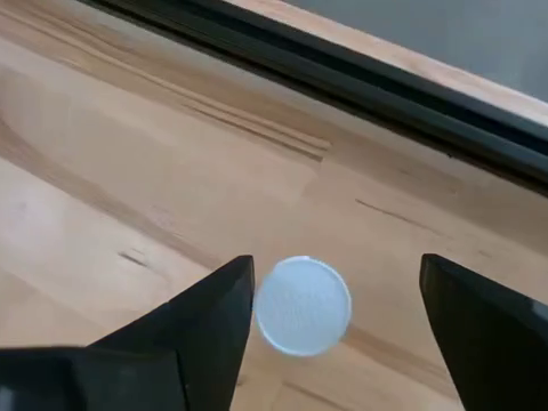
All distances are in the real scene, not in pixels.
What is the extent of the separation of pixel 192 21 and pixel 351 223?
0.427 feet

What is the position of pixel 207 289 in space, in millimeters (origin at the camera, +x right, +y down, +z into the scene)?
(-14, 18, 83)

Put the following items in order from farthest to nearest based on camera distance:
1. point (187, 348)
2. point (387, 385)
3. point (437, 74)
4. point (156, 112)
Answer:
point (156, 112) > point (437, 74) > point (387, 385) > point (187, 348)

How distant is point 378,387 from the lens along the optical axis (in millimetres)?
147

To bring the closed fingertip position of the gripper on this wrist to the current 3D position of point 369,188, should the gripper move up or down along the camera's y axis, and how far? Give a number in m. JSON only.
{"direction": "up", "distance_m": 0.026}

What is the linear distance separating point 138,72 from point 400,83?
135 millimetres

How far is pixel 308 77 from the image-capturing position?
0.584 ft

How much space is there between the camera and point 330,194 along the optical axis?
0.170m

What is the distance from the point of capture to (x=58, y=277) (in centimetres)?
18.2

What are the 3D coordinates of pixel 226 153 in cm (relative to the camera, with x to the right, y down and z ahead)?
(-2.3, -2.5, 18.4)

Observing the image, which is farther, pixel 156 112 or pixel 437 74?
pixel 156 112

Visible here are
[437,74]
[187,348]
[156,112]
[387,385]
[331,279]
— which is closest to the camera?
[187,348]

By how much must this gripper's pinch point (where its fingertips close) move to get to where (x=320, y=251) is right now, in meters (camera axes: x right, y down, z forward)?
(0.000, 0.002, 0.057)

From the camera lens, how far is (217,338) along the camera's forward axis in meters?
0.075

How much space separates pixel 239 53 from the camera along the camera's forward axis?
0.190 m

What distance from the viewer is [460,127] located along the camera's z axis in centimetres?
15.6

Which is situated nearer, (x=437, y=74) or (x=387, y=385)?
(x=387, y=385)

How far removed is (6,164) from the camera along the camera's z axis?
20.2 cm

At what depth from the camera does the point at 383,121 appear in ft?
0.575

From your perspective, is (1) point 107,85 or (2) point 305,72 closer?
(2) point 305,72

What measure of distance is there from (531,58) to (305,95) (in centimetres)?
11.0

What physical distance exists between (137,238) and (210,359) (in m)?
0.121

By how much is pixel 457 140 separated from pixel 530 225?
4.8cm

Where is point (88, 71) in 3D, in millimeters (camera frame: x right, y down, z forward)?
(-99, -72, 209)

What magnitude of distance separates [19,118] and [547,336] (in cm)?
24.3

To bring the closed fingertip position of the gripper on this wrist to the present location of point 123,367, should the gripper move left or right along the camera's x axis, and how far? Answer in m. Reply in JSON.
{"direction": "left", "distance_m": 0.039}

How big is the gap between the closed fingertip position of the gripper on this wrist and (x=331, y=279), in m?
0.008
